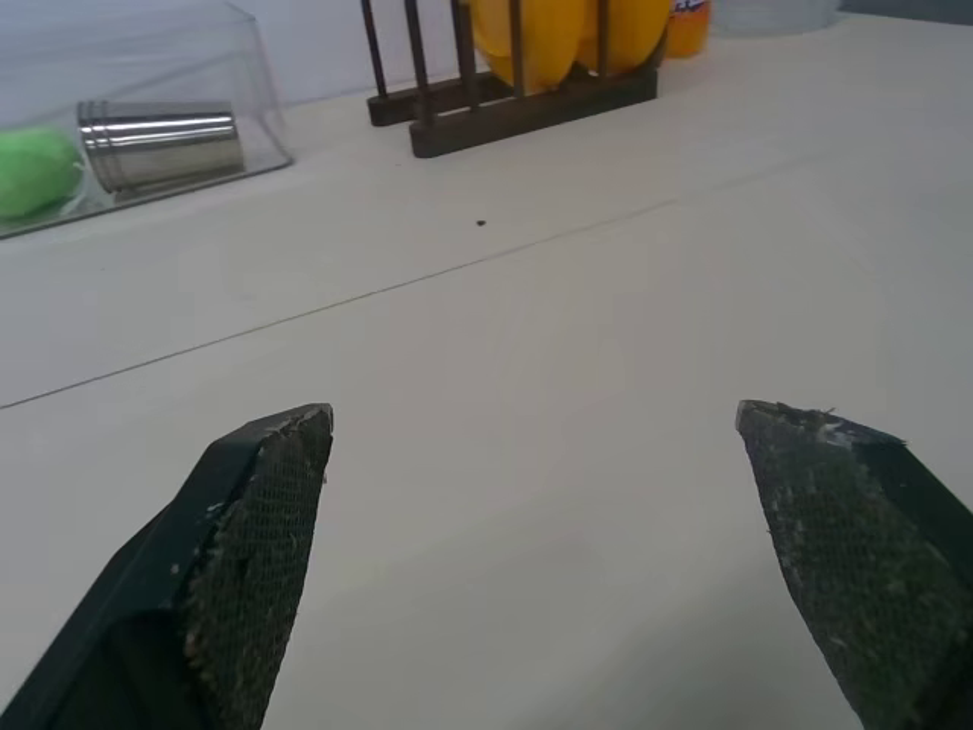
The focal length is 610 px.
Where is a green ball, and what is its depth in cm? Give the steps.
Pixel: (41, 171)
Edges: (41, 128), (41, 207)
Size in pixels = 207 - 128 = 79 px
Real size ≈ 5.2 cm
Depth = focal length * real size / size in pixels = 610 * 5.2 / 79 = 40.2 cm
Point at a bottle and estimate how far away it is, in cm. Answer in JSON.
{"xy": [687, 29], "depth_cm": 54.1}
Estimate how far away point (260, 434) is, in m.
0.081
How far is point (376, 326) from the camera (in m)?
0.255
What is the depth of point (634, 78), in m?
0.457
